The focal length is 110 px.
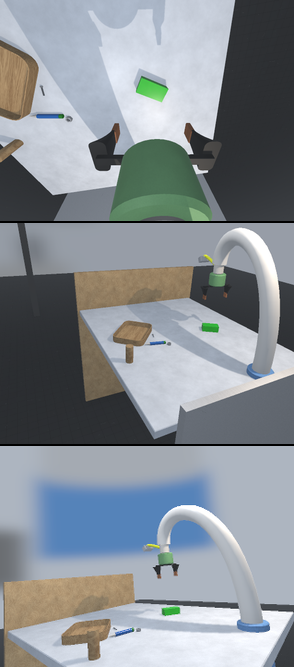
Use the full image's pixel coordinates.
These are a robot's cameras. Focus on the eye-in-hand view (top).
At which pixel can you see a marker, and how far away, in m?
[48,116], 0.331 m

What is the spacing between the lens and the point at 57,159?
43.1cm

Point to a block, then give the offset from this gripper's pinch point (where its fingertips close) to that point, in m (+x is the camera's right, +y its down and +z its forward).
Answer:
(151,89), offset (0.004, -0.082, 0.119)

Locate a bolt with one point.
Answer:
(42,90)

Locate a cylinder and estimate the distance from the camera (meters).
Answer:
(10,148), 0.349 meters

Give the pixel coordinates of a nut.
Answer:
[69,118]

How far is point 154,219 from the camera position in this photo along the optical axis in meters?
0.063

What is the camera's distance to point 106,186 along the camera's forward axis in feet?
1.731

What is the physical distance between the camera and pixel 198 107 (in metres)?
0.358

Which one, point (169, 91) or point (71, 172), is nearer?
point (169, 91)

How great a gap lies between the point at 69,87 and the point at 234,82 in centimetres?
124.2

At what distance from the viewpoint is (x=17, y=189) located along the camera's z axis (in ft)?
5.154

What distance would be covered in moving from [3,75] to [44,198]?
233.4cm

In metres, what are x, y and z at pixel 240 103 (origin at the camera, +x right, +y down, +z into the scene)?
(0.937, -0.076, 1.121)

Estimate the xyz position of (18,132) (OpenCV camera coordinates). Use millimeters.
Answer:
(-419, 73, 367)

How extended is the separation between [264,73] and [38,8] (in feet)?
4.880

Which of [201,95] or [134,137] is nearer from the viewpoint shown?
[201,95]

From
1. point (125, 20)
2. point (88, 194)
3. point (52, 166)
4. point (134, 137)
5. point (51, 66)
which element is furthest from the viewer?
point (88, 194)

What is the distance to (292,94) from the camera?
1106 mm

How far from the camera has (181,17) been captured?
251mm

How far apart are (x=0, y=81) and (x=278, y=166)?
2802 millimetres

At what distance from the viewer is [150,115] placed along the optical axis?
0.363m
